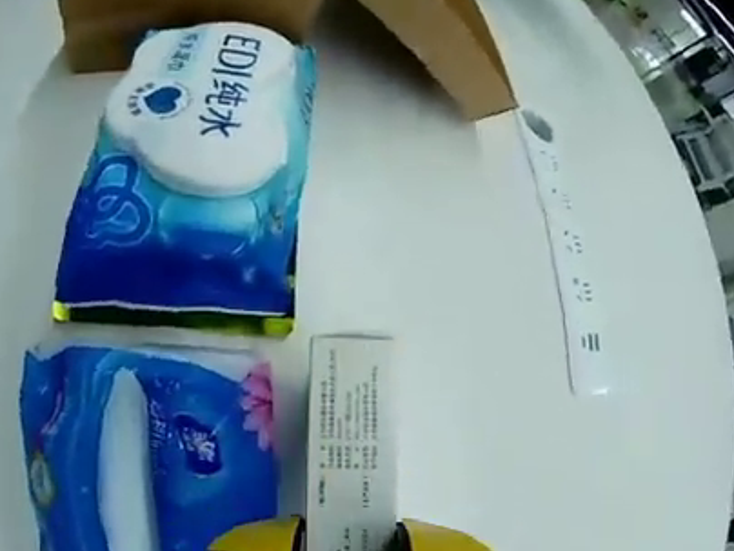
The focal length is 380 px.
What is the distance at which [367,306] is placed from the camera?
200 mm

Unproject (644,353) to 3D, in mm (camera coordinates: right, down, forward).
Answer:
(279, 65, 307)

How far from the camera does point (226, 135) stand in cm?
12.3

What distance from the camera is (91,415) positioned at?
0.285 ft

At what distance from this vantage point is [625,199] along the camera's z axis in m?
0.384

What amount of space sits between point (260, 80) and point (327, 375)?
0.121 metres

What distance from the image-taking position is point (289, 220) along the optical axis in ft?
0.517

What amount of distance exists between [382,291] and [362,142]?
0.327 ft

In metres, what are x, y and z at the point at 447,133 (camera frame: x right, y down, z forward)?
(0.061, -0.109, 0.273)

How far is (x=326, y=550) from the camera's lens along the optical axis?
88 mm

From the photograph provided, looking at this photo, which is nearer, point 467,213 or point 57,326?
point 57,326

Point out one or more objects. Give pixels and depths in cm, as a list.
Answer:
- table (446, 293): 22.2 cm
- slim white carton (351, 493): 10.5 cm

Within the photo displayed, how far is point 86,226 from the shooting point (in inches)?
4.18

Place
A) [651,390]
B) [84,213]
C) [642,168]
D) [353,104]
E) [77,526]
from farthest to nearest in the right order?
1. [642,168]
2. [651,390]
3. [353,104]
4. [84,213]
5. [77,526]

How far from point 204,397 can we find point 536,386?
208 millimetres

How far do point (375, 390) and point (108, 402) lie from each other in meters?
0.085

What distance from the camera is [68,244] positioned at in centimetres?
10.7

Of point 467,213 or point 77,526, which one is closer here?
point 77,526
